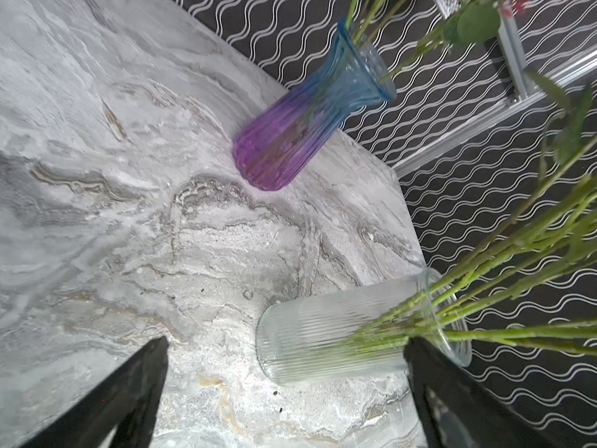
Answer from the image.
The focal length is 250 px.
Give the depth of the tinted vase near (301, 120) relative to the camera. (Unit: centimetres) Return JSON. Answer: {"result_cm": 30.3}
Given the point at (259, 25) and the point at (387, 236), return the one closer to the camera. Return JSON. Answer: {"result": "point at (259, 25)"}
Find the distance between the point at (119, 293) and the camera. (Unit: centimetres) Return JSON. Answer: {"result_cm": 22.2}
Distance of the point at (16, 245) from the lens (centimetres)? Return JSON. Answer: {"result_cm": 18.5}
